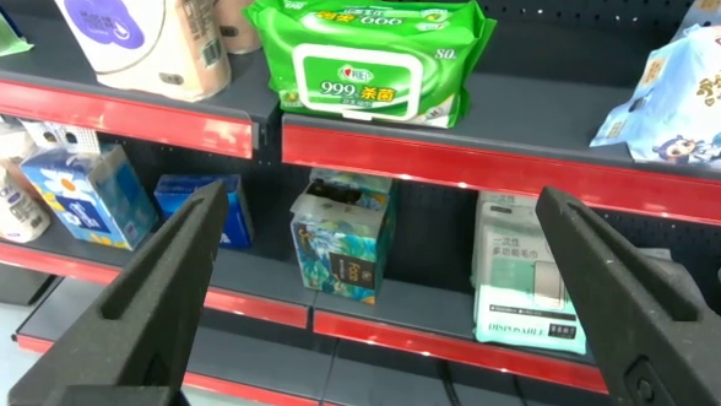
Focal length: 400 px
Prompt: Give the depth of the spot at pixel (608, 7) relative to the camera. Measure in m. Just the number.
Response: 0.552

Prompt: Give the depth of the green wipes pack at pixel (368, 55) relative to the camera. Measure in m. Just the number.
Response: 0.349

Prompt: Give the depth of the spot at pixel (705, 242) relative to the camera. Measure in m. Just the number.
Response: 0.767

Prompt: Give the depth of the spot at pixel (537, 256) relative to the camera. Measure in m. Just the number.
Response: 0.665

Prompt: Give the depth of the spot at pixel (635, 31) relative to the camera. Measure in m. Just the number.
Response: 0.560

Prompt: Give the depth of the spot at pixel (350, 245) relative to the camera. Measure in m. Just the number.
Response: 0.590

